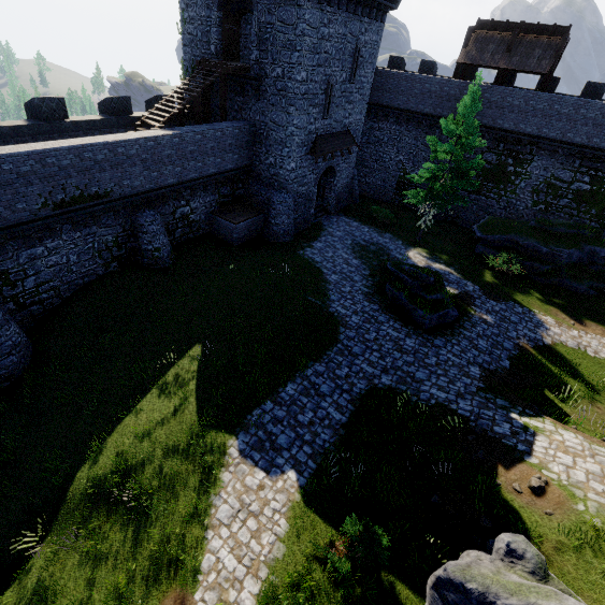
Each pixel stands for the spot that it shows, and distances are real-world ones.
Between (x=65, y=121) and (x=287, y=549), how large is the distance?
20.2 m

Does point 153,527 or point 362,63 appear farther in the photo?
point 362,63

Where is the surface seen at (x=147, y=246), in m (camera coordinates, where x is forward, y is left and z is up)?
(18.18, 8.41, 3.05)

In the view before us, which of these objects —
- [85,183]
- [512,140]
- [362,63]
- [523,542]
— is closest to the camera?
[523,542]

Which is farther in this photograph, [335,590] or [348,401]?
[348,401]

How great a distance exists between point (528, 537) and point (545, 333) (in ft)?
42.5

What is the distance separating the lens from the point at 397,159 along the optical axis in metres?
31.2

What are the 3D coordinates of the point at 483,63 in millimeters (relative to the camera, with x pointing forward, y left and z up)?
(24523, -12972, 17216)

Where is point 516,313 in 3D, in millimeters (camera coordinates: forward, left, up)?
(20002, -12027, -559)

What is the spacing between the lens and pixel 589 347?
18.5m

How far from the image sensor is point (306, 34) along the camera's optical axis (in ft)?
57.2

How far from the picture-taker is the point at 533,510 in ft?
30.5

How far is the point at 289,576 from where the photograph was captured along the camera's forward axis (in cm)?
888

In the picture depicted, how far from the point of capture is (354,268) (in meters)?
21.7

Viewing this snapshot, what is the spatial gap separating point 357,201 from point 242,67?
15415 mm

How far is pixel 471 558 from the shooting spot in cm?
863

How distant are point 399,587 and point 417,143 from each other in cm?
3033

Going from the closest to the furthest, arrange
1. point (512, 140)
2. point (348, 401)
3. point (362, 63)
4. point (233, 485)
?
1. point (233, 485)
2. point (348, 401)
3. point (362, 63)
4. point (512, 140)

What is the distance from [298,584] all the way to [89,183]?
16.4 metres

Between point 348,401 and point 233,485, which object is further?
point 348,401

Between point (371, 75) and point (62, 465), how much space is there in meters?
28.9

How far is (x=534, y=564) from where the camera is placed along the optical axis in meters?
7.80

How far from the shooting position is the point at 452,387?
13.6 metres
